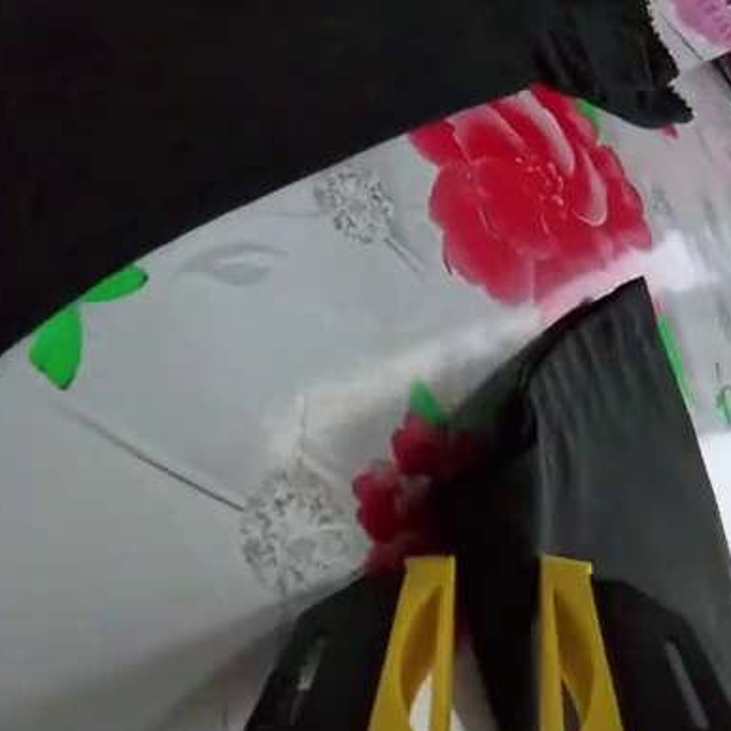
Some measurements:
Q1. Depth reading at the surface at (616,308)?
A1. ~12.2 inches.

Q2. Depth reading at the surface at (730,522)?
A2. ~13.9 inches.

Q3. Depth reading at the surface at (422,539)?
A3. ~7.4 inches.

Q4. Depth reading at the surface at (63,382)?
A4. ~5.6 inches.

